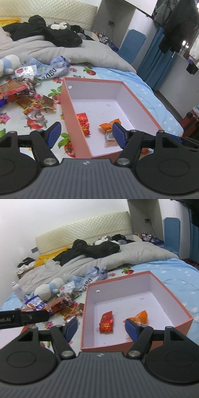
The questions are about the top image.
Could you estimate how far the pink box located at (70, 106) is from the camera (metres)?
0.38 m.
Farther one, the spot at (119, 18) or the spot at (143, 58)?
The spot at (143, 58).
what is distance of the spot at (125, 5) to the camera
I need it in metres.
1.60 m.
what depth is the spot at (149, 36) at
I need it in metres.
2.02 m.
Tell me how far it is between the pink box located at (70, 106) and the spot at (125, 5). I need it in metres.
2.08 m.
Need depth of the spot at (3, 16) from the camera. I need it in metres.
1.07 m.
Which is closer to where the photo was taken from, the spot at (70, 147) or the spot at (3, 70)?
The spot at (70, 147).
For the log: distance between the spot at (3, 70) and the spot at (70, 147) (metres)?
0.47 m.
